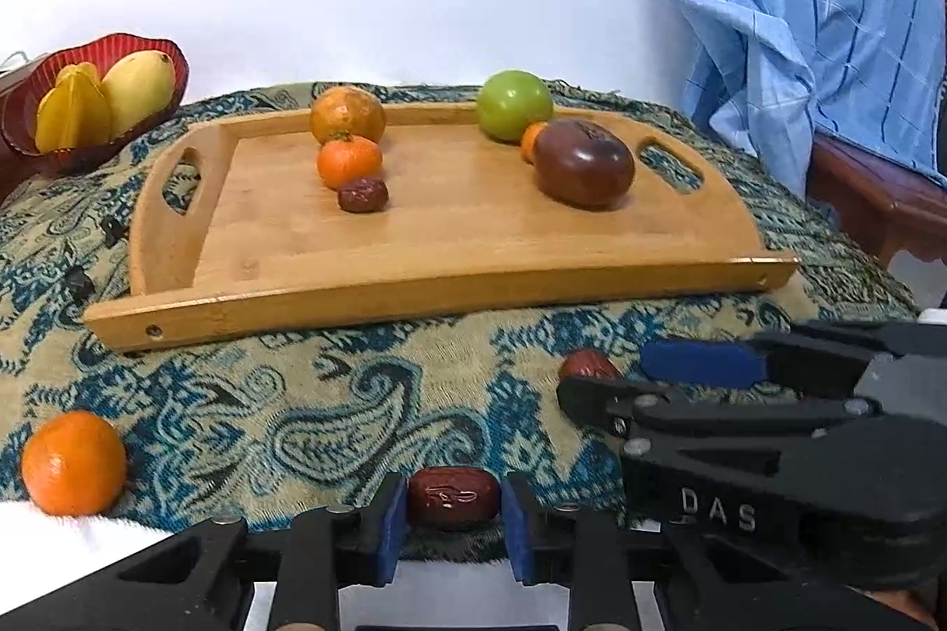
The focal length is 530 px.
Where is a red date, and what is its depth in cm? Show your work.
Location: (445, 497)
Opposite edges: (453, 467), (453, 529)
Span in pixels = 529 − 467 = 62 px
Physical span ≈ 1.8 cm
Depth = focal length × physical span / span in pixels = 530 × 1.8 / 62 = 15.4 cm
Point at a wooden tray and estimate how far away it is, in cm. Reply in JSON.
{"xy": [262, 253], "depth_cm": 25.2}
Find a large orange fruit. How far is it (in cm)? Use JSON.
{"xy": [71, 466], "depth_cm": 13.7}
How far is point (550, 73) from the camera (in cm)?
71.6
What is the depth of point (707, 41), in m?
0.646
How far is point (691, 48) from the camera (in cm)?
71.8
